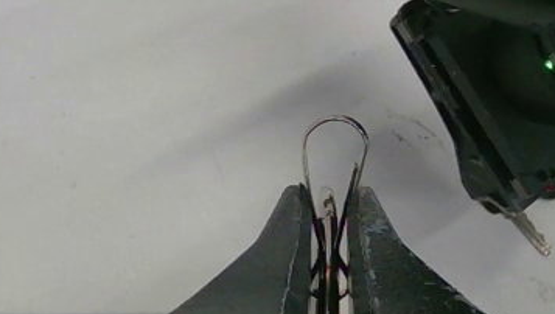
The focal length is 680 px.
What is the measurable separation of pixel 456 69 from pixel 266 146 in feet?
0.506

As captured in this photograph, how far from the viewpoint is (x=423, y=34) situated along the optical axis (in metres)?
0.261

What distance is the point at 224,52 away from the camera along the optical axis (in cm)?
42.8

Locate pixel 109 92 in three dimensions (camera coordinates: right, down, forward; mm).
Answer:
(-98, -39, 410)

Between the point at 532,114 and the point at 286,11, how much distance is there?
0.230m

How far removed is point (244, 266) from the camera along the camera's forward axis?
0.099 m

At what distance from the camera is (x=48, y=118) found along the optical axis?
1.313ft

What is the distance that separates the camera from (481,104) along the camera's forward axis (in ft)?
0.835

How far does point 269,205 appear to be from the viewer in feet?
1.210

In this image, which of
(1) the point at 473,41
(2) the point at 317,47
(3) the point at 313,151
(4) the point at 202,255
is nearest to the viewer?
(1) the point at 473,41

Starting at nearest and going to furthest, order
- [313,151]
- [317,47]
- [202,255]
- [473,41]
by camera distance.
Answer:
[473,41]
[202,255]
[313,151]
[317,47]

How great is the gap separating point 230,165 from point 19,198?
112mm

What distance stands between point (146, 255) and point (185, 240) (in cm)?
2.1

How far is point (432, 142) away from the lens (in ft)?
1.280

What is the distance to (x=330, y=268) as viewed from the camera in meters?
0.105

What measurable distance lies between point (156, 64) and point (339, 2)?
5.09 inches

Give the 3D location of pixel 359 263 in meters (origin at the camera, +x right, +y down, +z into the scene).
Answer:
(0.012, 0.016, 0.099)

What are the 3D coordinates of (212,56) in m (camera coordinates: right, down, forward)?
(-0.040, -0.063, 0.425)

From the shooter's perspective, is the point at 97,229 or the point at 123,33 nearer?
the point at 97,229

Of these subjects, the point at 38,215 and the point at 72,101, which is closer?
the point at 38,215

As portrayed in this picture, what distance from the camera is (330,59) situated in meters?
0.424

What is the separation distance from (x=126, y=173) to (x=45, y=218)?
4.7 centimetres
